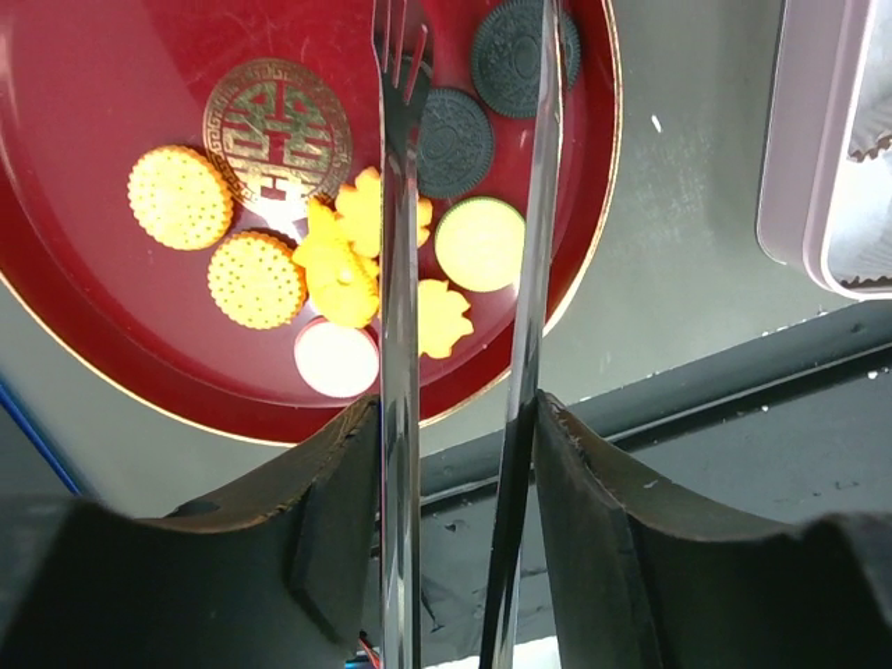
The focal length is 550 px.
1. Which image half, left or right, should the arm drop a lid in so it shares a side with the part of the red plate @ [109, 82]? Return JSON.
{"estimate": "left"}
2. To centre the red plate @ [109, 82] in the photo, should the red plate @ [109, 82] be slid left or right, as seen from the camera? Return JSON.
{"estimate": "right"}
